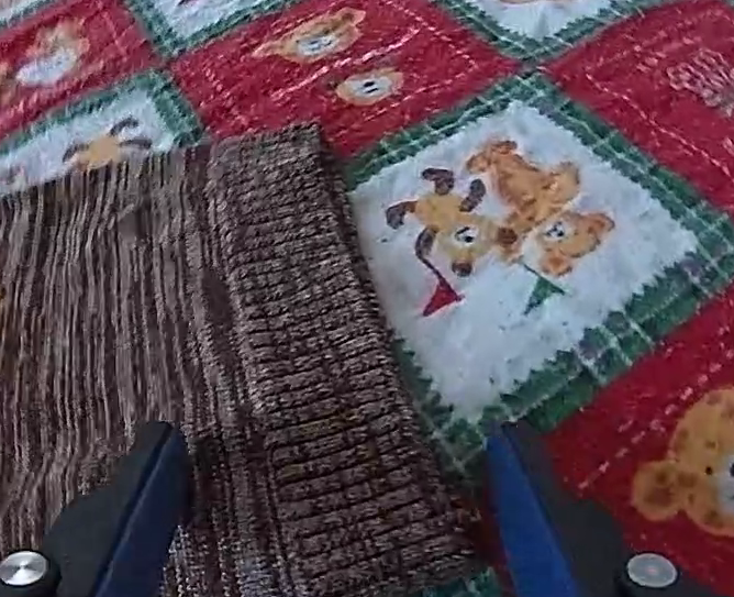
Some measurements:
What's the range from the camera to the point at 114,13? In cm, please.
Answer: 25.5 cm.
The point at 657,78 — depth? In cm, please.
Answer: 18.8 cm.
I'm wondering how far the point at 114,13 is from the point at 412,358. In cm, please.
Answer: 21.1 cm.
At what distance from the camera does the point at 223,283 appear? In cm, please.
Answer: 15.5 cm.
How far away does the point at 704,14 sit from the point where this was shot? In cm, please.
Answer: 20.8 cm.
The point at 412,358 nearer to the lens than the point at 113,493? (yes/no)
Answer: No.
From where this photo was taken, how far away is the point at 499,413? In cm, please.
Answer: 13.0 cm.
How far from the point at 223,283 is the point at 704,14? In cm, please.
Answer: 19.3 cm.
